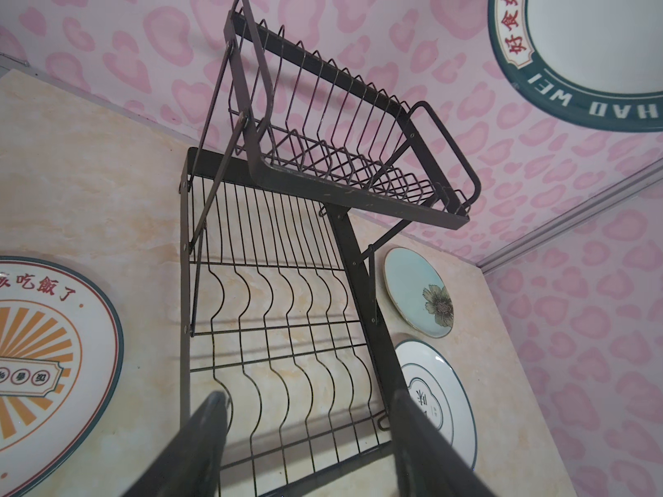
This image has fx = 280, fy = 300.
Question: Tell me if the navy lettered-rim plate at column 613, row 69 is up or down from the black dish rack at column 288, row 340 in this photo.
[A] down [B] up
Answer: [B] up

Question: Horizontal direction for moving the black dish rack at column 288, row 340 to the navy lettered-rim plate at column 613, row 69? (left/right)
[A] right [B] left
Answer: [A] right

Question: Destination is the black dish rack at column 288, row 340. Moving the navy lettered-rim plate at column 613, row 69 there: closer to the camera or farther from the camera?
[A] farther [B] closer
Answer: [A] farther

